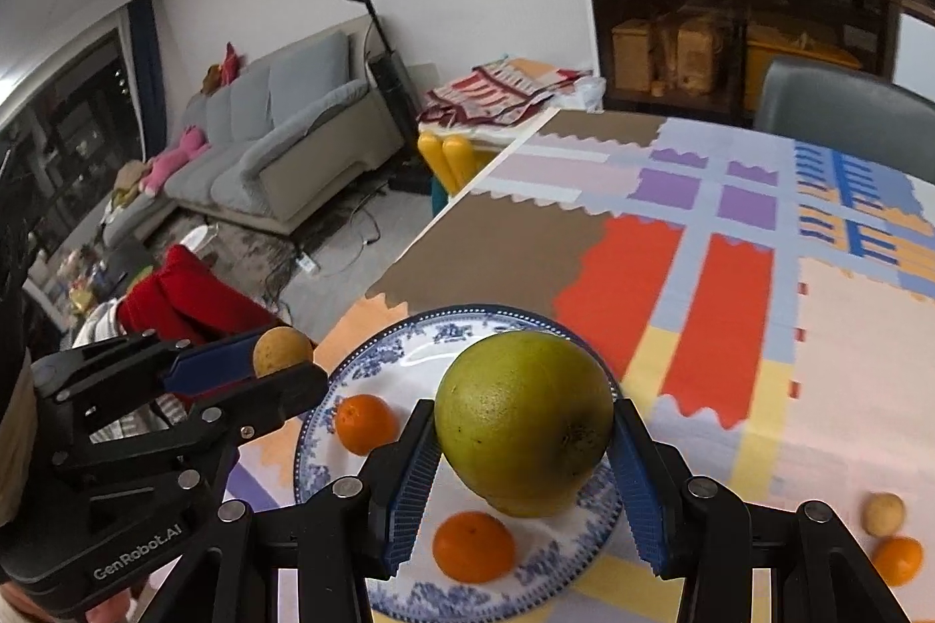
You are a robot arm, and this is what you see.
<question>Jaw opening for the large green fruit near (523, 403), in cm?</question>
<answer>That'd be about 4.6 cm.</answer>
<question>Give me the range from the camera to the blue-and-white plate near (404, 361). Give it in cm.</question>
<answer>28.9 cm.</answer>
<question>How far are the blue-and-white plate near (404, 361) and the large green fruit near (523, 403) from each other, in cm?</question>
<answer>The distance is about 21.7 cm.</answer>
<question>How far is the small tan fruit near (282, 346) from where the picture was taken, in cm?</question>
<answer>13.9 cm, roughly.</answer>
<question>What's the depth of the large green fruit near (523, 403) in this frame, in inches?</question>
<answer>I'd estimate 3.6 in.</answer>
